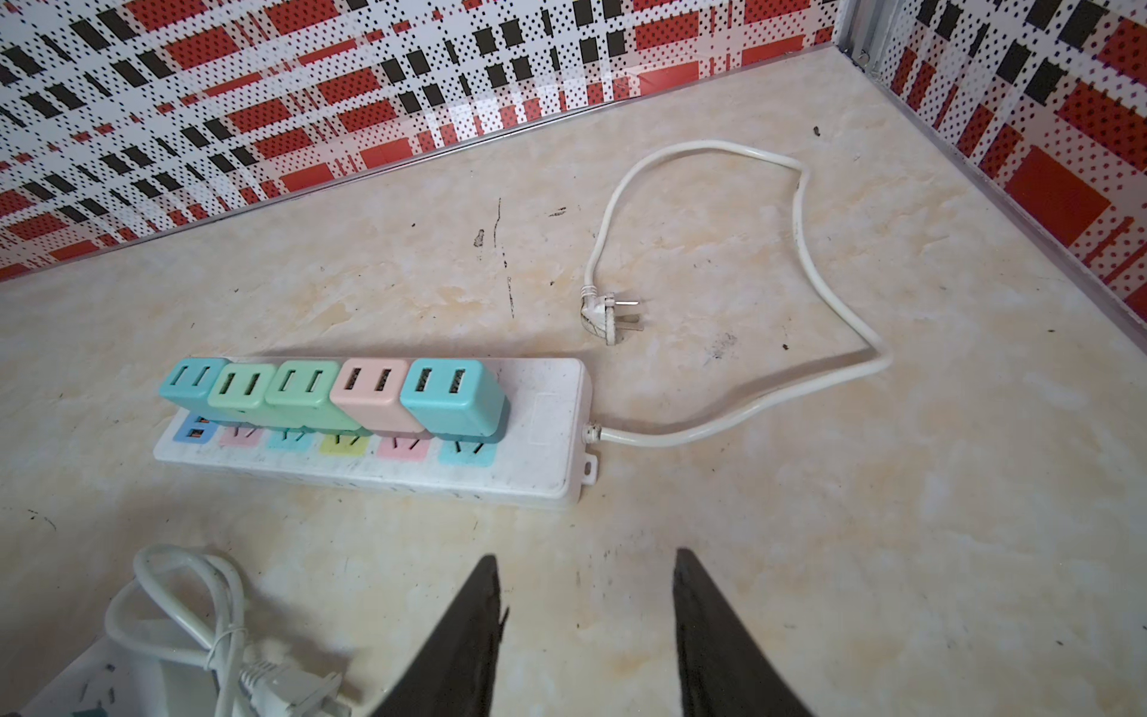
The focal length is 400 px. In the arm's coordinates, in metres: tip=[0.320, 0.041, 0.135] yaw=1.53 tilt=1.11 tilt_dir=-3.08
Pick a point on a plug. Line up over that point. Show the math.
Plug: at (284, 691)
Where the gripper would land: (629, 621)
Offset right in the picture ≈ -0.164 m
Offset up in the picture ≈ -0.025 m
Picture right, in the arm's axes = (cos(yaw), sin(yaw)) = (cos(1.53), sin(1.53)) = (0.041, 0.999)
Picture up, in the arm's axes = (-sin(yaw), cos(yaw)) = (-0.999, 0.041)
Move = offset right · picture right + offset up · picture up = -0.164 · (0.041, 0.999) + (-0.025) · (-0.999, 0.041) = (0.018, -0.165) m
Goal = tip + move = (0.320, 0.041) + (0.018, -0.165) = (0.338, -0.124) m
Length of the move = √(0.018² + (-0.165)²) = 0.166 m
Lined up before moving (within 0.02 m)? 0.166 ≥ 0.02, so no
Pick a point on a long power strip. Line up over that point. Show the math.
Long power strip: at (531, 469)
Where the gripper would land: (629, 621)
Offset right in the picture ≈ -0.044 m
Offset up in the picture ≈ 0.062 m
Picture right, in the arm's axes = (cos(yaw), sin(yaw)) = (cos(1.53), sin(1.53)) = (0.041, 0.999)
Picture up, in the arm's axes = (-sin(yaw), cos(yaw)) = (-0.999, 0.041)
Move = offset right · picture right + offset up · picture up = -0.044 · (0.041, 0.999) + 0.062 · (-0.999, 0.041) = (-0.064, -0.041) m
Goal = tip + move = (0.320, 0.041) + (-0.064, -0.041) = (0.256, 0.000) m
Length of the move = √((-0.064)² + (-0.041)²) = 0.076 m
Lined up before moving (within 0.02 m)? 0.076 ≥ 0.02, so no
